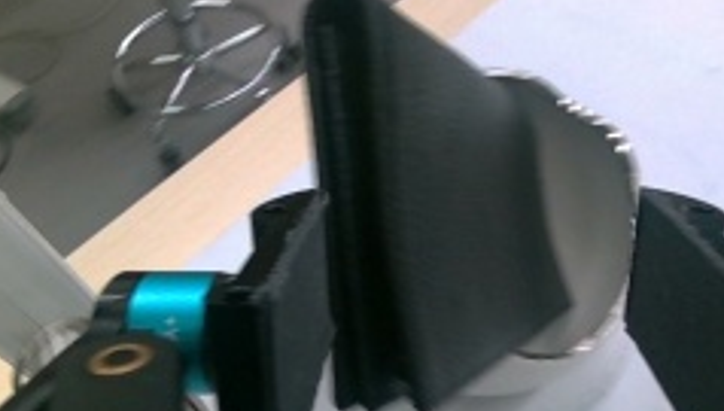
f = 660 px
| lens-to-spot at x=25, y=31 distance | 1628 millimetres. |
| the spot at x=257, y=175 camera distance | 422 millimetres. |
| deeper object, the spot at x=53, y=238 vs the spot at x=202, y=269 | The spot at x=53, y=238. |
| larger camera distance the spot at x=150, y=397 or the spot at x=254, y=28 | The spot at x=254, y=28. |
| distance from the spot at x=53, y=238 to the spot at x=254, y=28 | 561 millimetres. |
| real distance the spot at x=150, y=397 to the spot at x=263, y=382 | 17 millimetres. |
